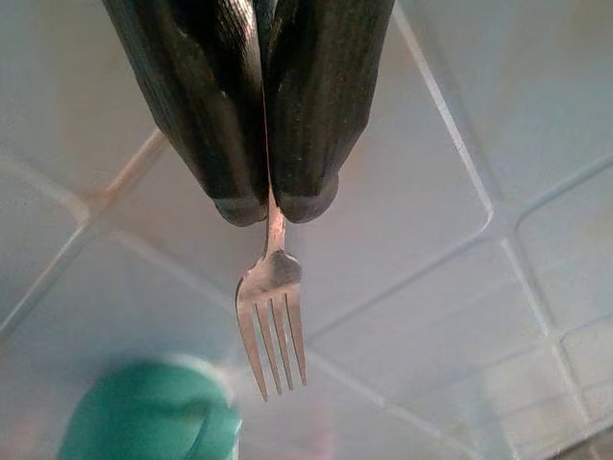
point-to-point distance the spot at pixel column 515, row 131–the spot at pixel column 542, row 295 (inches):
3.8
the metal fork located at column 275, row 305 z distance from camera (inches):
5.5
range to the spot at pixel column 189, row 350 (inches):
7.2
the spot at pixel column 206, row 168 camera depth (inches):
2.7
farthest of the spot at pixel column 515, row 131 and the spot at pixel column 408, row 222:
spot at pixel column 408, row 222
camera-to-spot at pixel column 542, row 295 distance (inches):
7.0
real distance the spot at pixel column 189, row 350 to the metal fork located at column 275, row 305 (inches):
2.6
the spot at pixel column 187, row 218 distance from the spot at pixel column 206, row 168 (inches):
2.4
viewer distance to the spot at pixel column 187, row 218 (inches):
4.9
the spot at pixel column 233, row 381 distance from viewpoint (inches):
8.1
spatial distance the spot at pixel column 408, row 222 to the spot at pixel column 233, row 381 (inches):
5.2
